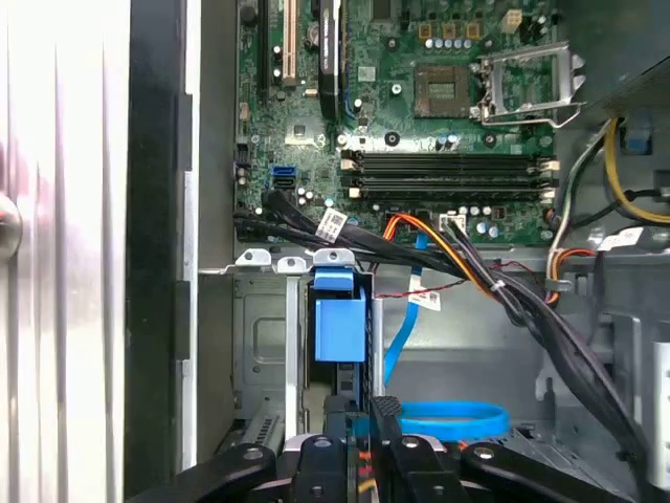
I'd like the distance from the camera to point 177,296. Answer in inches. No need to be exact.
Around 7 in
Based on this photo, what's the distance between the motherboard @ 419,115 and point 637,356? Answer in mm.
Around 214 mm
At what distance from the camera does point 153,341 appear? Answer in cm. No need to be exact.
Around 16 cm
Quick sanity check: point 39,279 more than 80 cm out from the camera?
No
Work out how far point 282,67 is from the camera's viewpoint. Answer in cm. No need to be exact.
Around 32 cm
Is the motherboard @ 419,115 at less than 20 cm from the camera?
No
